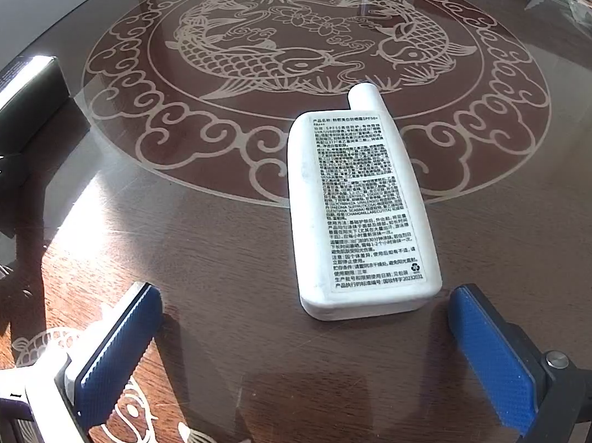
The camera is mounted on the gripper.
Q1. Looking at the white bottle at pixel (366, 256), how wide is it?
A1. 1.9 inches

